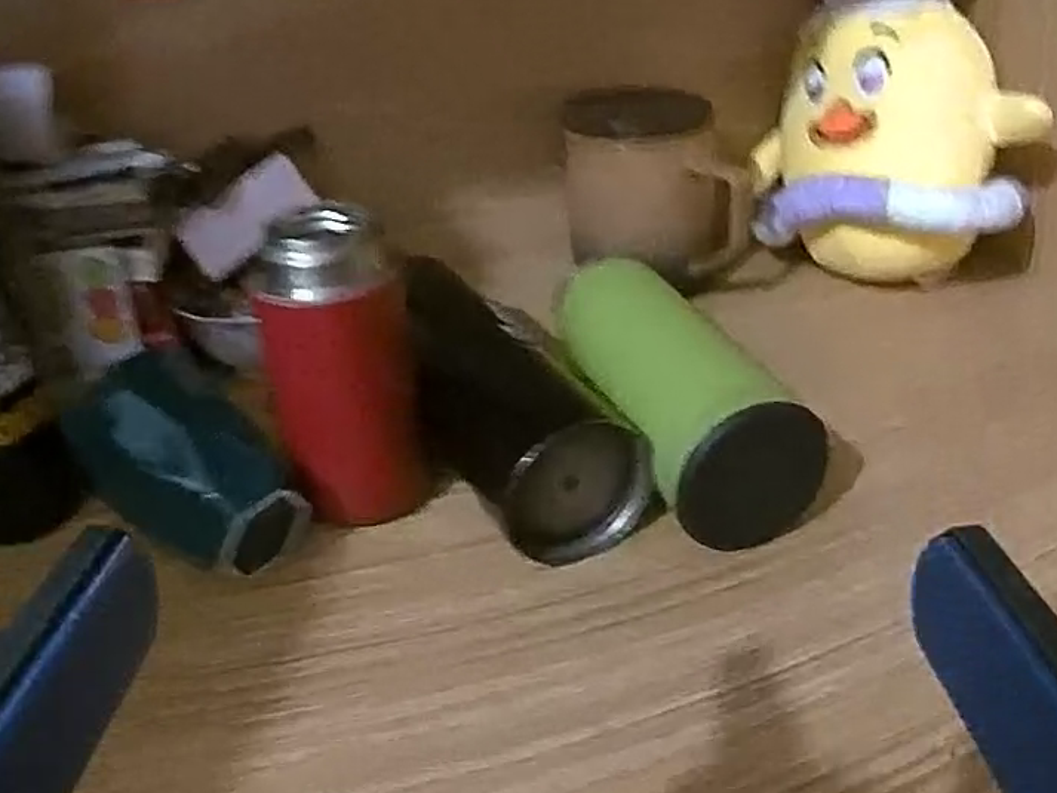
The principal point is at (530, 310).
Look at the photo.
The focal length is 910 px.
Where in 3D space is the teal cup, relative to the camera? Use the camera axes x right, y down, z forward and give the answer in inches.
-5.3, 2.6, 13.0
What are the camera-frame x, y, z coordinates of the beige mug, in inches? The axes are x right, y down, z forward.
2.5, -1.9, 20.2
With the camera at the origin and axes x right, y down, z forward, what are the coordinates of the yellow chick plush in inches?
8.1, -3.5, 19.2
